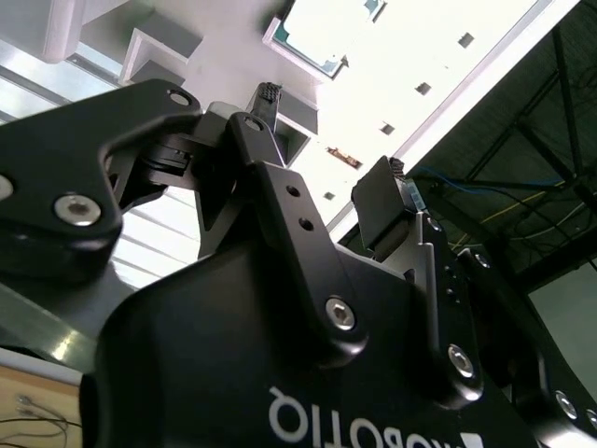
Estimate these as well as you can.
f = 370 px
What's the camera depth reading for the spot at pixel (444, 426)? A rough figure will do. Tell me briefly.
Answer:
Approximately 0.07 m.
The spot at pixel (88, 48): more than 0.5 m from the lens or not? True or false?
Answer:
False.
is the spot at pixel (495, 228) closer than 3 m to the camera
True or false?
Answer:
True.
Is the spot at pixel (285, 196) in front of the spot at pixel (74, 195), as seen from the camera? True or false?
Answer:
False.
Is the spot at pixel (514, 374) farther from the camera than the spot at pixel (459, 427), or is it the other way around? Tell me briefly.
Answer:
The spot at pixel (514, 374) is further.
